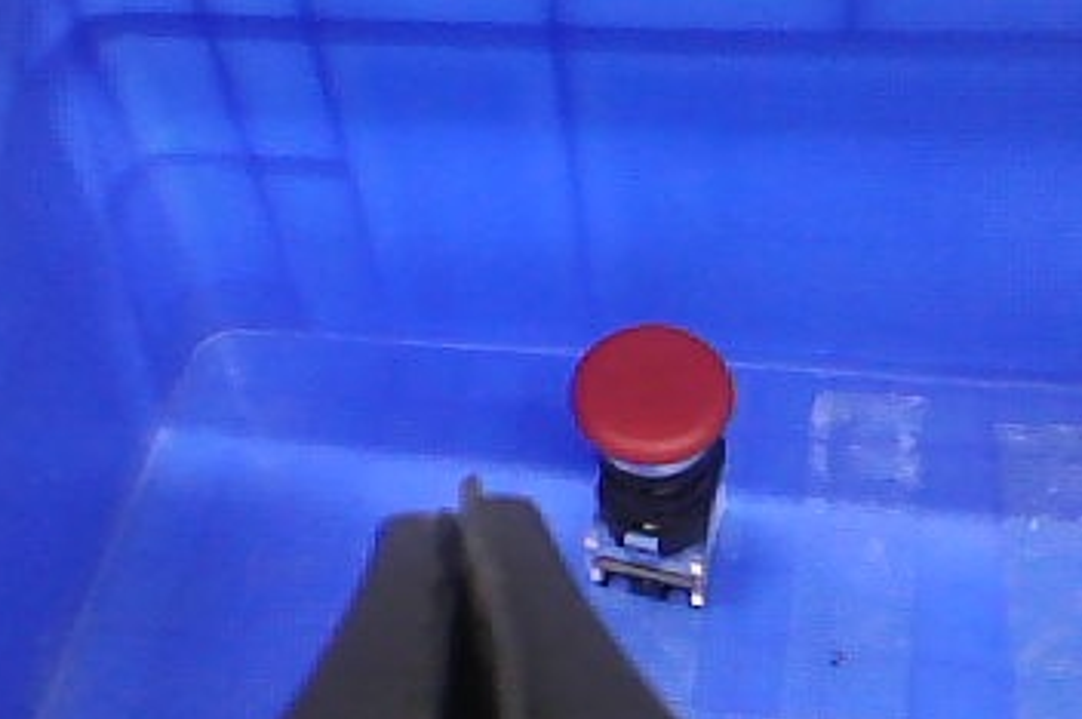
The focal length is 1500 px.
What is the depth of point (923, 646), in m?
0.376
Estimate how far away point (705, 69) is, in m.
0.362
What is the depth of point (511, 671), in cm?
8.8
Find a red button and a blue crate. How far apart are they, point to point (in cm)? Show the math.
Red button: pixel (650, 388), depth ~ 35.4 cm
Blue crate: pixel (229, 219), depth ~ 43.9 cm
Difference in the image plane ~ 11.9 cm
Depth difference = 43.9 - 35.4 = 8.5 cm
Distance = sqrt(difference in the image plane**2 + depth difference**2) = sqrt(11.9**2 + 8.5**2) = 14.6 cm
